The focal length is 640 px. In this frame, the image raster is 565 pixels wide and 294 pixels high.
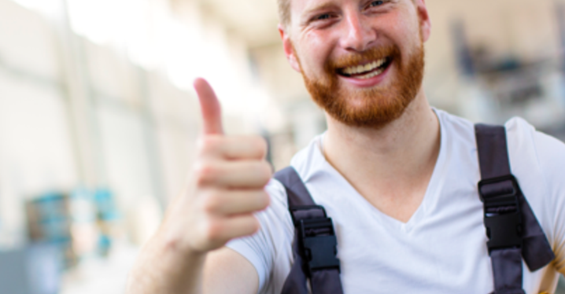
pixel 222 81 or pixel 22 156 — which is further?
pixel 222 81

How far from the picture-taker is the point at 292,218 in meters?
1.21

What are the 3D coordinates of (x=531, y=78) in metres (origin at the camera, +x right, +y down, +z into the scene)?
(5.20, -1.43, 13.70)

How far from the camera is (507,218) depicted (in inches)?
45.9

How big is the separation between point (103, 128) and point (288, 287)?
9.96m

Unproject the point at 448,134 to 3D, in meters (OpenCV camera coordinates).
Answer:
(0.33, -0.03, 1.31)

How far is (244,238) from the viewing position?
3.64ft

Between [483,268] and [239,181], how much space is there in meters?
0.62

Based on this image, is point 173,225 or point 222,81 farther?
point 222,81

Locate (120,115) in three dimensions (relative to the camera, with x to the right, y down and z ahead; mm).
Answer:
(-2940, -574, 11501)

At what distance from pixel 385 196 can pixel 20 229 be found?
700 cm

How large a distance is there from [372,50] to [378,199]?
0.95 feet

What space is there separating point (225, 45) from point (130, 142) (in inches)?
315

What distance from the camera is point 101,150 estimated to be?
969 centimetres

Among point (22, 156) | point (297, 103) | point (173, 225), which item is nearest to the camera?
point (173, 225)

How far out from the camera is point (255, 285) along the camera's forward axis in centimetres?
112

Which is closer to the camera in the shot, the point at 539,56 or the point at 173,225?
the point at 173,225

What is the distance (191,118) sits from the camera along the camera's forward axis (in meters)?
16.2

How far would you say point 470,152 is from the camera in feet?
4.20

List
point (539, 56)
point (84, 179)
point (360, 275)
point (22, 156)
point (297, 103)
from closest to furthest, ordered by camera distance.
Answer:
point (360, 275) → point (22, 156) → point (84, 179) → point (297, 103) → point (539, 56)

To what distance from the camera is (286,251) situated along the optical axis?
3.93ft

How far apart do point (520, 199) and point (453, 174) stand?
13cm

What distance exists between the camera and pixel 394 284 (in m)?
1.16
